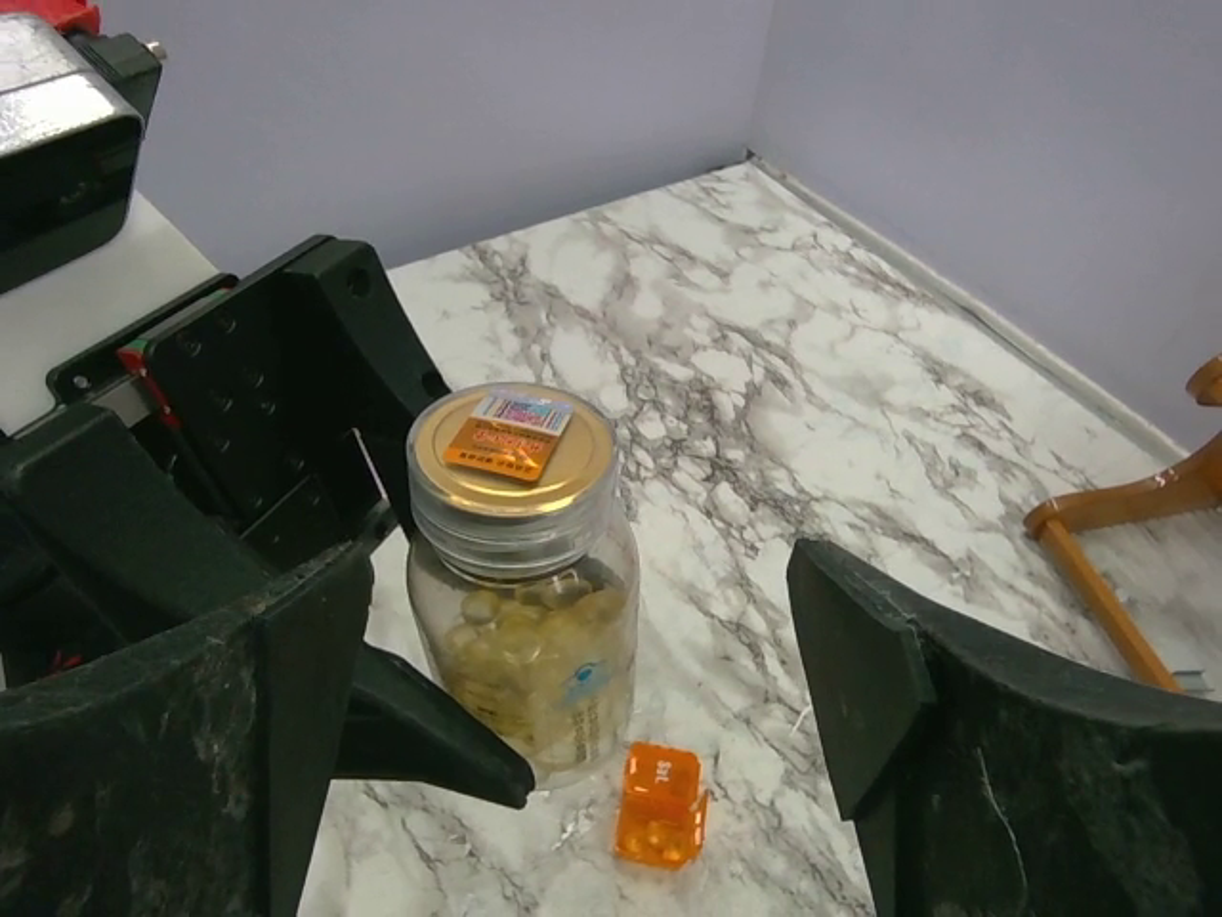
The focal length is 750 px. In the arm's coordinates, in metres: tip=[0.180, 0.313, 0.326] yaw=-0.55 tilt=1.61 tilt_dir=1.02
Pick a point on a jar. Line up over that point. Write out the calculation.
Jar: at (524, 564)
Spot straight below the gripper: (580, 554)
Error right in the image ≈ -0.011 m
Error up in the image ≈ -0.008 m
Image right, in the arm's axes = (cos(yaw), sin(yaw)) = (cos(-0.55), sin(-0.55)) = (0.853, -0.523)
Image up, in the arm's axes = (-sin(yaw), cos(yaw)) = (0.523, 0.853)
Move = error right · image right + error up · image up = -0.011 · (0.853, -0.523) + (-0.008) · (0.523, 0.853) = (-0.014, -0.001) m
Goal = tip + move = (0.180, 0.313) + (-0.014, -0.001) = (0.166, 0.312) m
Length of the move = √((-0.014)² + (-0.001)²) = 0.014 m
Lined up to begin with (within 0.02 m)? 0.014 < 0.02, so yes
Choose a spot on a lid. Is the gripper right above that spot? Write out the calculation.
Lid: at (499, 526)
Spot straight below the gripper: (580, 554)
Error right in the image ≈ -0.016 m
Error up in the image ≈ -0.007 m (measured in the arm's xy plane; from this camera angle, the point appears above the landing spot)
Image right, in the arm's axes = (cos(yaw), sin(yaw)) = (cos(-0.55), sin(-0.55)) = (0.853, -0.523)
Image up, in the arm's axes = (-sin(yaw), cos(yaw)) = (0.523, 0.853)
Move = error right · image right + error up · image up = -0.016 · (0.853, -0.523) + (-0.007) · (0.523, 0.853) = (-0.017, 0.002) m
Goal = tip + move = (0.180, 0.313) + (-0.017, 0.002) = (0.163, 0.315) m
Length of the move = √((-0.017)² + 0.002²) = 0.017 m
Lined up (within 0.02 m)? 0.017 < 0.02, so yes
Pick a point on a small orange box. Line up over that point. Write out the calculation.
Small orange box: at (663, 807)
Spot straight below the gripper: (580, 554)
Error right in the image ≈ 0.053 m
Error up in the image ≈ 0.040 m (measured in the arm's xy plane; from this camera angle, the point appears below the landing spot)
Image right, in the arm's axes = (cos(yaw), sin(yaw)) = (cos(-0.55), sin(-0.55)) = (0.853, -0.523)
Image up, in the arm's axes = (-sin(yaw), cos(yaw)) = (0.523, 0.853)
Move = error right · image right + error up · image up = 0.053 · (0.853, -0.523) + 0.040 · (0.523, 0.853) = (0.066, 0.006) m
Goal = tip + move = (0.180, 0.313) + (0.066, 0.006) = (0.246, 0.319) m
Length of the move = √(0.066² + 0.006²) = 0.066 m
Lined up to begin with (within 0.02 m)? 0.066 ≥ 0.02, so no
